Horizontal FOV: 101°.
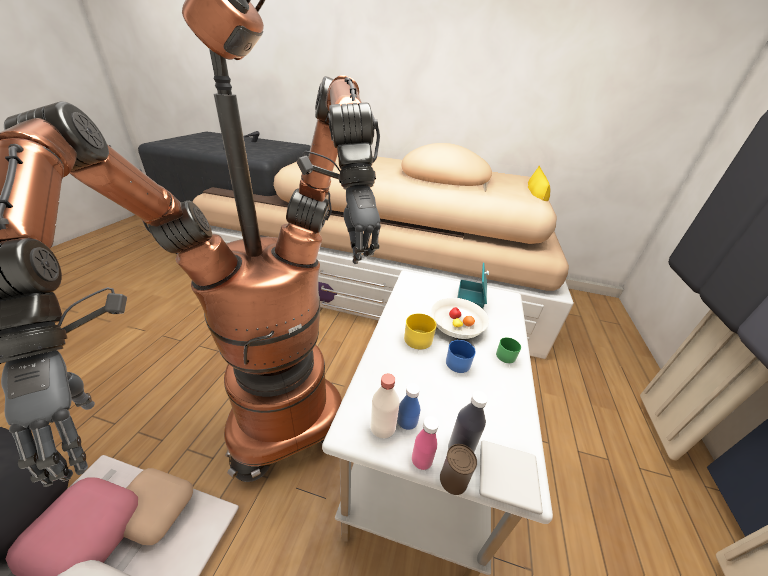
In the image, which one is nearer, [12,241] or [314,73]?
[12,241]

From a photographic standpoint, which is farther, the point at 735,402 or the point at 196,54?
the point at 196,54

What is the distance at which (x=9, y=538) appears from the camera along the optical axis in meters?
1.04

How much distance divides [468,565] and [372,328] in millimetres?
1432

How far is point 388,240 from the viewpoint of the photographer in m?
1.99

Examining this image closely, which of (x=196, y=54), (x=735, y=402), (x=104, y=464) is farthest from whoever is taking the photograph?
(x=196, y=54)

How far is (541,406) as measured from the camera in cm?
181.8

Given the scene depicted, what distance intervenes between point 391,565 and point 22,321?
1373 millimetres

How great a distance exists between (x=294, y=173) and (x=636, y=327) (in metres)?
2.78

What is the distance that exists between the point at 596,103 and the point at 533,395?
87.73 inches

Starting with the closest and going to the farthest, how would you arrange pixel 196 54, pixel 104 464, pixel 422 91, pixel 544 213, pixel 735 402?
pixel 735 402
pixel 104 464
pixel 544 213
pixel 422 91
pixel 196 54

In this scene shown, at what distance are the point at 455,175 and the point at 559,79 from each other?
1.10 metres

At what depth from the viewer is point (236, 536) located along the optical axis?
48.49 inches

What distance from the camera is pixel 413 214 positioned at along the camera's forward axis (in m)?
1.92

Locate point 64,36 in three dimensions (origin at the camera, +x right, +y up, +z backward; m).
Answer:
(-2.685, 2.114, -2.676)

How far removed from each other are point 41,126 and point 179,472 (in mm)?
1464

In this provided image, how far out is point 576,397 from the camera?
1887mm

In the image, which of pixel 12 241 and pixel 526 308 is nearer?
pixel 12 241

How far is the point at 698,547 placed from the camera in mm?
1303

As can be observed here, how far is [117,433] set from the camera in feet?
5.02

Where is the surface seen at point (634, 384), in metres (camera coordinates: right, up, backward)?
(1.574, -0.606, -2.000)

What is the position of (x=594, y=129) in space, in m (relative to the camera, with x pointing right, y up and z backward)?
(1.496, 1.127, -2.263)

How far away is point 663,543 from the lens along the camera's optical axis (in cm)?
130.6
